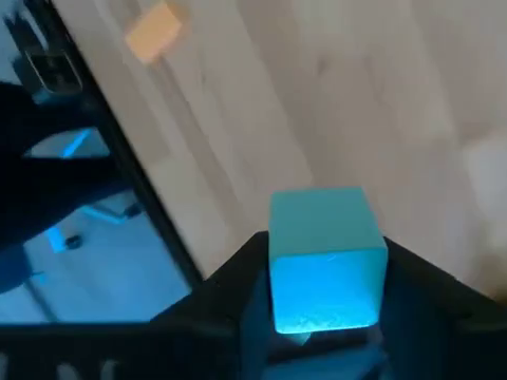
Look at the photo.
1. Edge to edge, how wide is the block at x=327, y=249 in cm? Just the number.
2.9
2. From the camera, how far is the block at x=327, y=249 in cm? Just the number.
8.5
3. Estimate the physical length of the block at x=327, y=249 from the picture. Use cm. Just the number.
4.1
